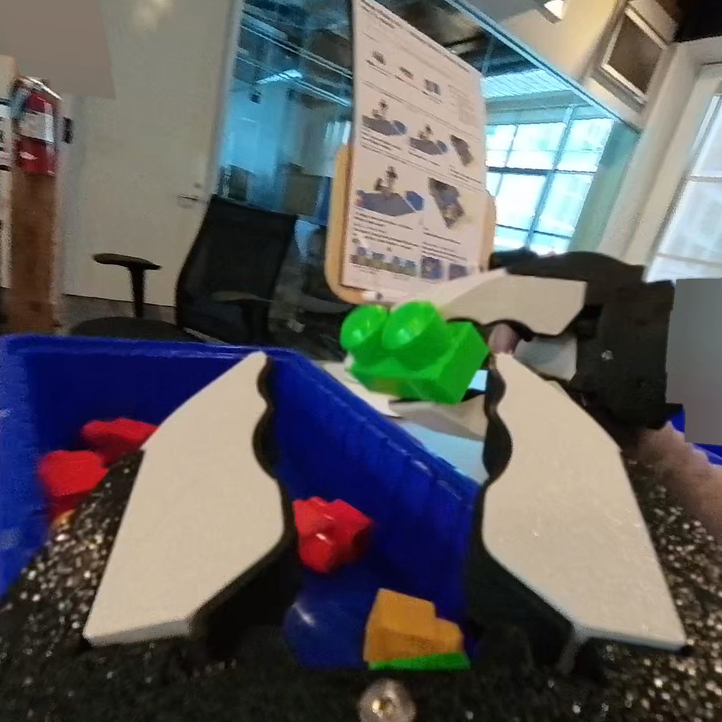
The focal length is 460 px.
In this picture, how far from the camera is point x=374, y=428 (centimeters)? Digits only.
40.8
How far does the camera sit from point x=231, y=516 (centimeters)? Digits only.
7.6
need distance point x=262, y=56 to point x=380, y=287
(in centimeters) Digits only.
388.9
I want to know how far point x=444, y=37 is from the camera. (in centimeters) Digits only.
481.1
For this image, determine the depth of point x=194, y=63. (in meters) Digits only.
3.511
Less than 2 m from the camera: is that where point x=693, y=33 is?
no
